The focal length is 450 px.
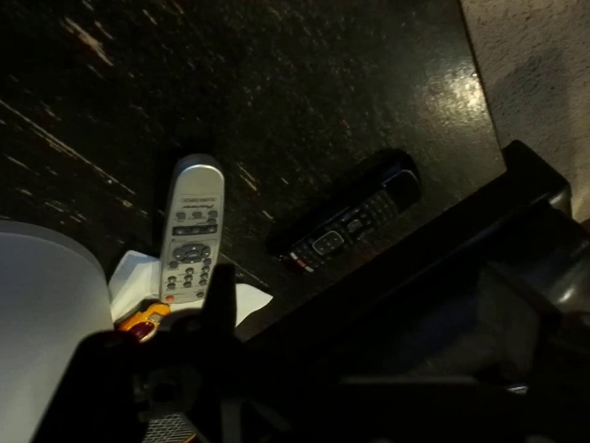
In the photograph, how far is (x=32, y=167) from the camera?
0.944 ft

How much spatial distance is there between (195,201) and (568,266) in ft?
2.184

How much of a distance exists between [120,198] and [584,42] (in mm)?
998

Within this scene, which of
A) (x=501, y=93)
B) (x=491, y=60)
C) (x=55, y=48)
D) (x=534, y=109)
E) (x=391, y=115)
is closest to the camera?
(x=55, y=48)

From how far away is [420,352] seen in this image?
78.6 cm

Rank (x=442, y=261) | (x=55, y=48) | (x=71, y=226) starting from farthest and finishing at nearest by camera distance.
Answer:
(x=442, y=261)
(x=71, y=226)
(x=55, y=48)

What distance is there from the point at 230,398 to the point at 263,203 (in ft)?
0.967

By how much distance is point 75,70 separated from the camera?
256mm

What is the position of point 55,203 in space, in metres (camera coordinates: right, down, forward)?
(-0.170, -0.012, 0.313)

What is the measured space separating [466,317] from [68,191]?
0.670m

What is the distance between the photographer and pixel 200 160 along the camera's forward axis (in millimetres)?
308

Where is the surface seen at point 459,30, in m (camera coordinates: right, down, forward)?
(0.119, -0.138, 0.334)

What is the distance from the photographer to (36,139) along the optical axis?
0.906 feet

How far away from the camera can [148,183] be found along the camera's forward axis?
32.8 cm

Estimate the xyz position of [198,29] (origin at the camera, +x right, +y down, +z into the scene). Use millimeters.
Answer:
(-57, -114, 266)

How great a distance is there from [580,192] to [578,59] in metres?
0.494

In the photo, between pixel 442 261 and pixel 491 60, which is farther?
pixel 491 60

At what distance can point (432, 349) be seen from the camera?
784 mm

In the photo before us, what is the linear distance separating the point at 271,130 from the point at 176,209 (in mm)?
91

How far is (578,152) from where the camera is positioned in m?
1.192

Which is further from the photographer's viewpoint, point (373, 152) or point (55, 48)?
point (373, 152)

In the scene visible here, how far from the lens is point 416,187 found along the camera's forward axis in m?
0.412
